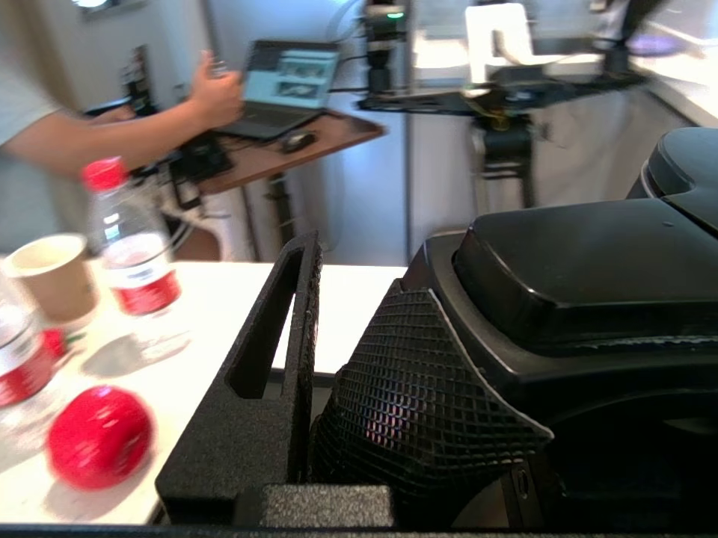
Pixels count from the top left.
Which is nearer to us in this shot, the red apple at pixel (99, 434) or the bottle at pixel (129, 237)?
Pretty sure it's the red apple.
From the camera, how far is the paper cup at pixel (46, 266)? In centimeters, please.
About 54.7 cm from the camera.
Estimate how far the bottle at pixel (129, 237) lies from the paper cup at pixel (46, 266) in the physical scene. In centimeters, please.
Approximately 16.8 cm.
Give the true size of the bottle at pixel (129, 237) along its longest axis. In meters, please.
close to 0.214 m
